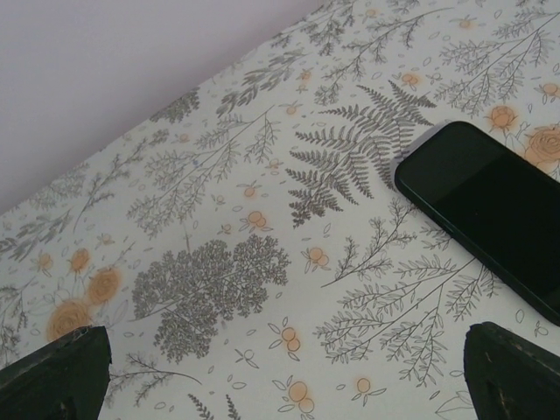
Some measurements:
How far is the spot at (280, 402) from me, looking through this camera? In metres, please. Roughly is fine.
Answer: 0.25
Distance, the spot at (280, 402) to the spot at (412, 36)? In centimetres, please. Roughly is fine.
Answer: 33
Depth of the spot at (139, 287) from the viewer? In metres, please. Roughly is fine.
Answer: 0.31
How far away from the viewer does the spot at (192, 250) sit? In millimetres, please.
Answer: 311
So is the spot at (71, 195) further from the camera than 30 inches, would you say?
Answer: No
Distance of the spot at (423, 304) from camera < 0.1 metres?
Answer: No
